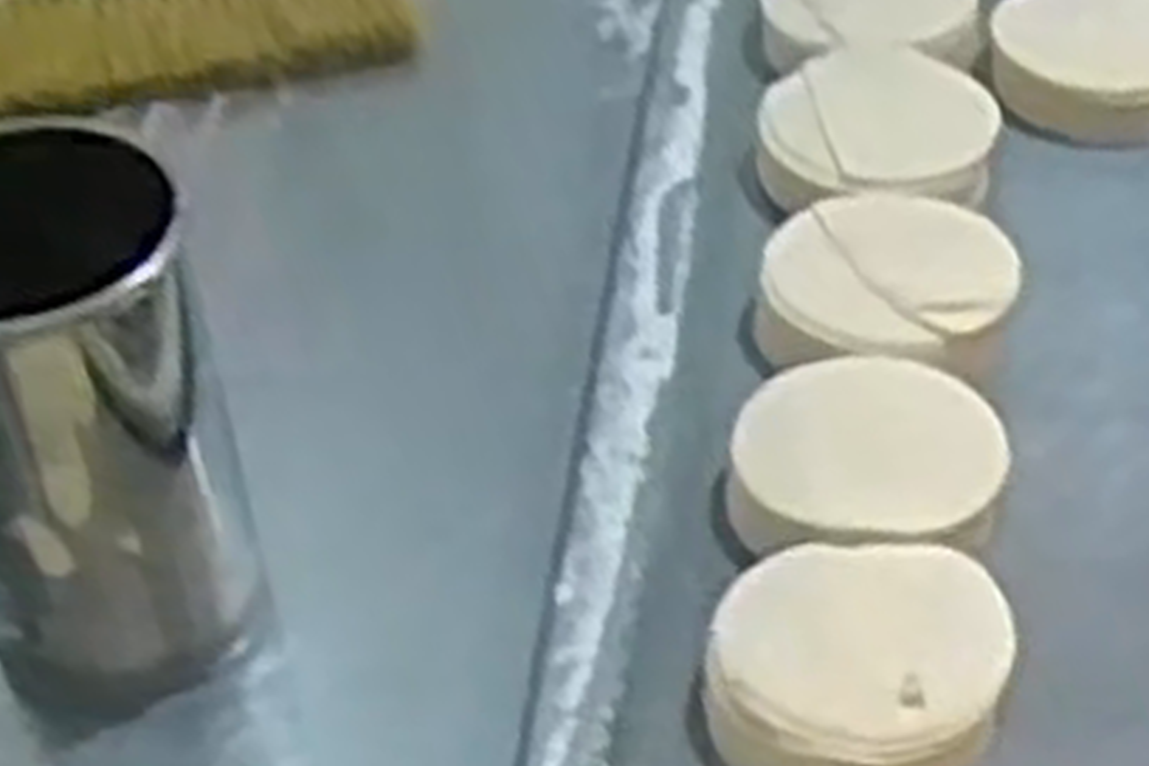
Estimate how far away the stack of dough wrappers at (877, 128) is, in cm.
82.7
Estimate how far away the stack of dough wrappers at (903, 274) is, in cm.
77.1
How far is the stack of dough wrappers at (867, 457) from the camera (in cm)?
71.6
